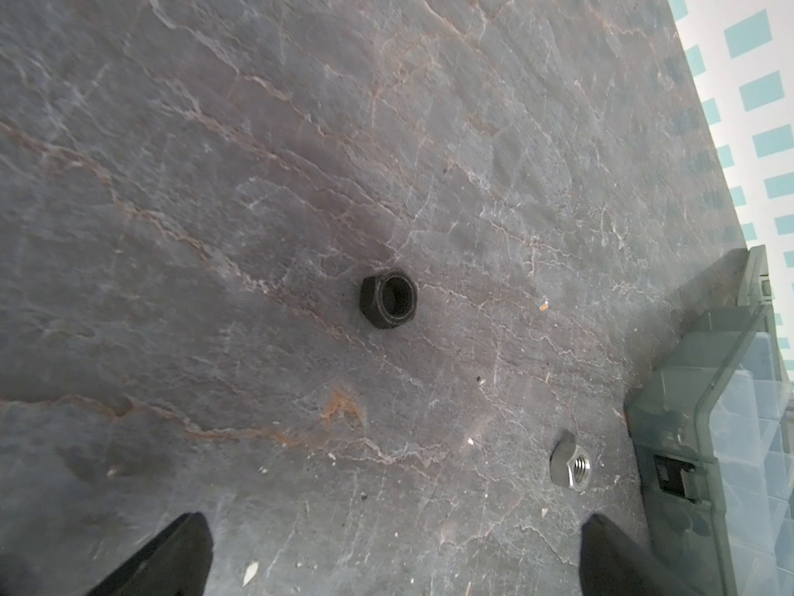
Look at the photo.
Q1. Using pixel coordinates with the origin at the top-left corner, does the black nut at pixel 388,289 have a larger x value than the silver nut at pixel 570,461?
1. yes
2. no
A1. 2

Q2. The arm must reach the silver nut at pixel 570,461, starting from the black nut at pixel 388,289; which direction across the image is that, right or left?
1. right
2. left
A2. 1

